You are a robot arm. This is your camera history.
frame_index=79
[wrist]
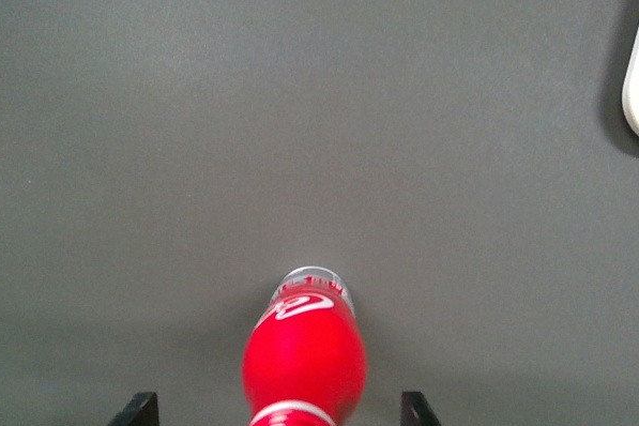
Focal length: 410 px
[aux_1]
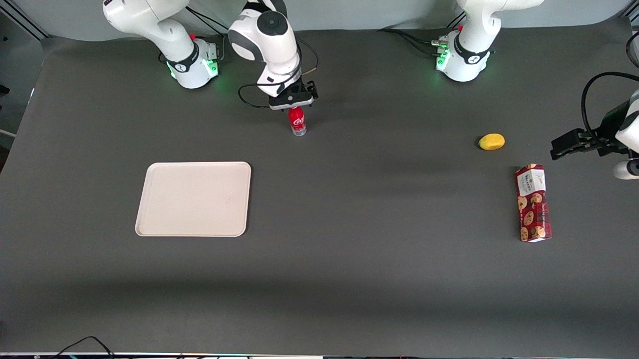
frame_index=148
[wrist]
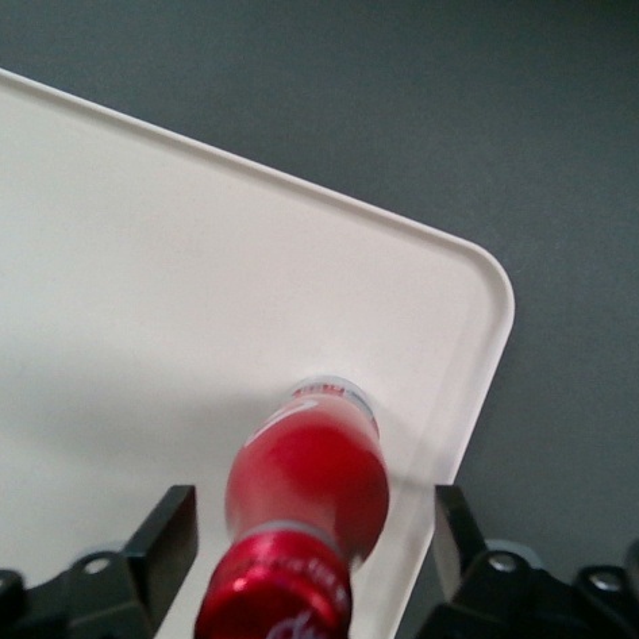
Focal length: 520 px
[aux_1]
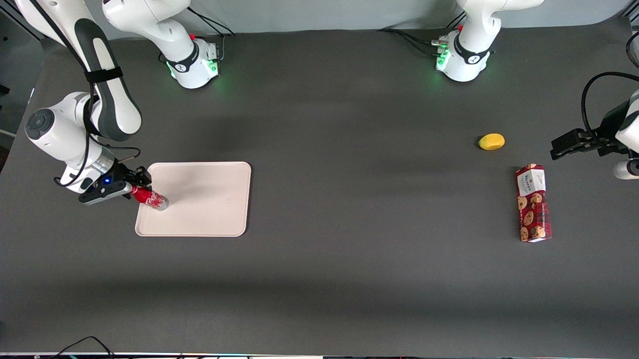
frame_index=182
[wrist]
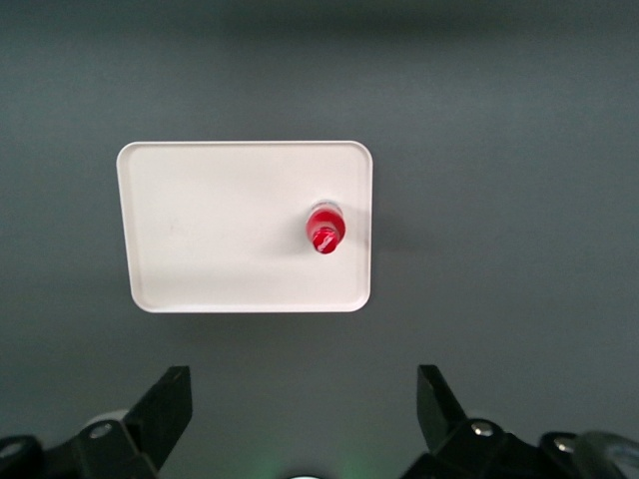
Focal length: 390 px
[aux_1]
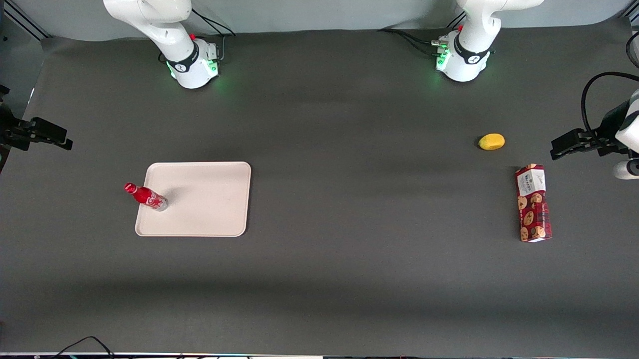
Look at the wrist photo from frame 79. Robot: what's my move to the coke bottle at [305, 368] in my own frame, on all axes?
right by 1.1 centimetres, up by 1.8 centimetres and back by 1.5 centimetres
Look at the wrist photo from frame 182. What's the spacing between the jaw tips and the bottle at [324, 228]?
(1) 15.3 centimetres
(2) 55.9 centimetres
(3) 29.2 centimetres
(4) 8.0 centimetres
3
